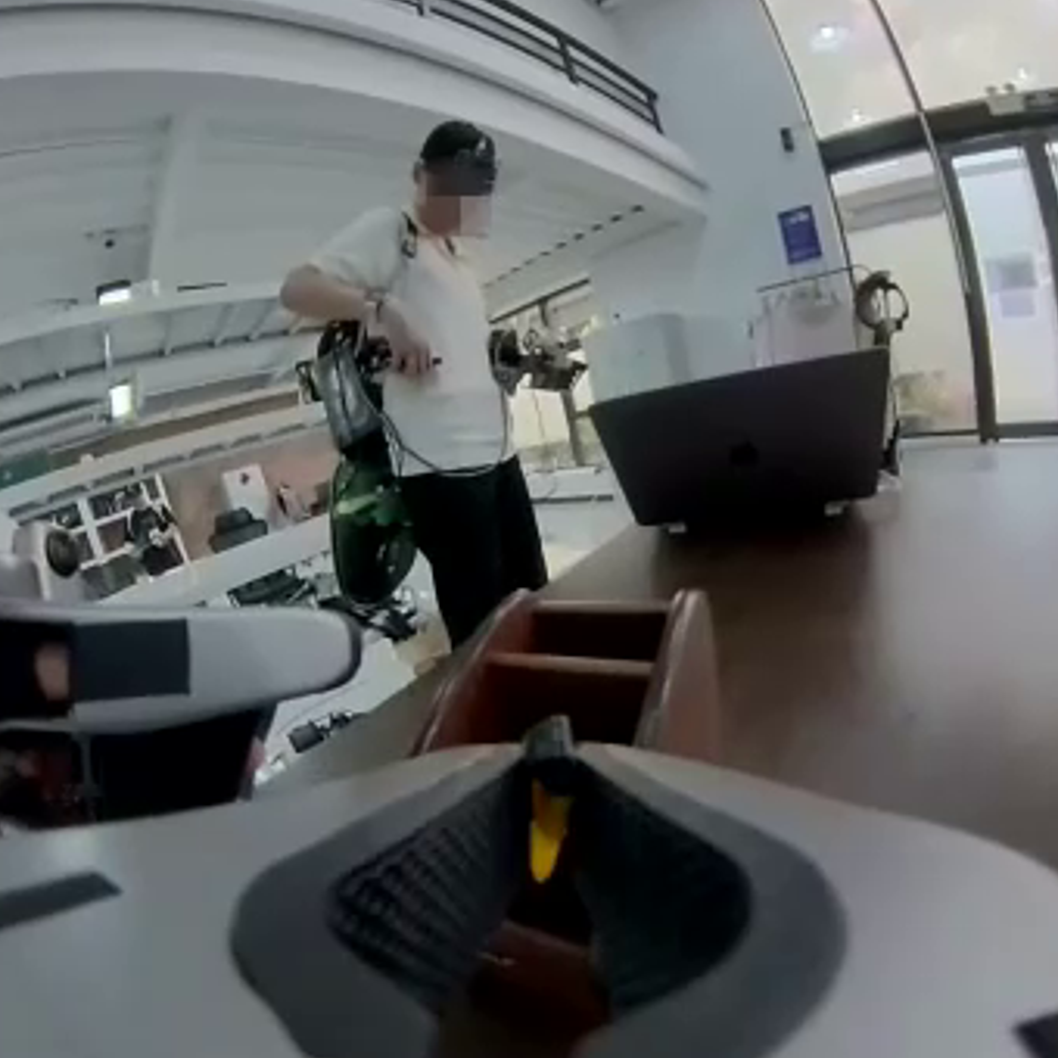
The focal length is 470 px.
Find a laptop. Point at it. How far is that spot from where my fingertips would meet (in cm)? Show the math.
Where the fingertips would meet: at (527, 725), depth ≈ 10.7 cm
Laptop: at (776, 440), depth ≈ 45.8 cm
Forward = object depth - fingertip depth = 45.8 - 10.7 = 35.1 cm
Right of the fingertips ≈ 23.4 cm
Down from the fingertips ≈ -11.9 cm
Total distance = √(forward² + right² + down²) = √(35.1² + 23.4² + (-11.9)²) = 43.8 cm
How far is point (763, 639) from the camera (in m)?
0.355
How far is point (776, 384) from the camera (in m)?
0.407
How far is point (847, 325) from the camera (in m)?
3.105
